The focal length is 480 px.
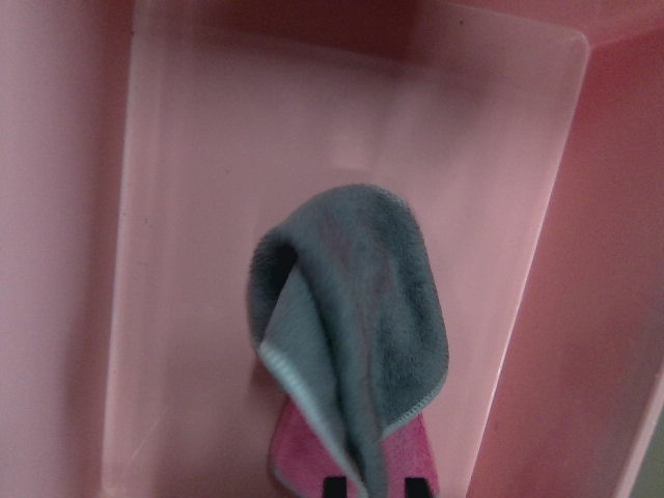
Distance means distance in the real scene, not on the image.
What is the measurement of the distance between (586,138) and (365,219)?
4.66 inches

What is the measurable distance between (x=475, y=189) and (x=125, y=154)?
17.9 cm

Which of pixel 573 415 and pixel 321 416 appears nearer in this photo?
pixel 321 416

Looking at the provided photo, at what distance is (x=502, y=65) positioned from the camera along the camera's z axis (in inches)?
9.35

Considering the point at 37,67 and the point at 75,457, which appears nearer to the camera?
the point at 37,67

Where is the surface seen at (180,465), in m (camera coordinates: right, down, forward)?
(-0.090, 0.128, 0.282)

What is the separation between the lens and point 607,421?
19.8 cm

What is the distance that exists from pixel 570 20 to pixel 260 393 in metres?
0.25

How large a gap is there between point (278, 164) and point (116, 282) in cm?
10.6

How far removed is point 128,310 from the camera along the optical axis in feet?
0.84

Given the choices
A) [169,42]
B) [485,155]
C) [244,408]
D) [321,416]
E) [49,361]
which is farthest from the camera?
[244,408]

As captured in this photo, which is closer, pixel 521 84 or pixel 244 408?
pixel 521 84

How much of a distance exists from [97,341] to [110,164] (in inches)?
3.55

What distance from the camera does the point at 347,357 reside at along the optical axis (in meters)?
0.15

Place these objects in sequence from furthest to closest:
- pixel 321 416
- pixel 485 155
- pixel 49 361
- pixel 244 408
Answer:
pixel 244 408 → pixel 485 155 → pixel 49 361 → pixel 321 416

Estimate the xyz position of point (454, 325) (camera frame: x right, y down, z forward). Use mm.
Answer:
(69, 44, 271)

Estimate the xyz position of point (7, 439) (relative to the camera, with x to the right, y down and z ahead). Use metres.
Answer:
(-0.124, 0.073, 0.182)

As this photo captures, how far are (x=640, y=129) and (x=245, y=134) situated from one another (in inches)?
7.04

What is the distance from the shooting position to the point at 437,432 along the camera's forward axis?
28.7 centimetres

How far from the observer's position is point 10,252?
0.542 ft

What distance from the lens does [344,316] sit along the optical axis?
0.514 ft

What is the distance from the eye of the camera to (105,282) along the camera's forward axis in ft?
0.79

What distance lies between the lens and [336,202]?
21.8cm
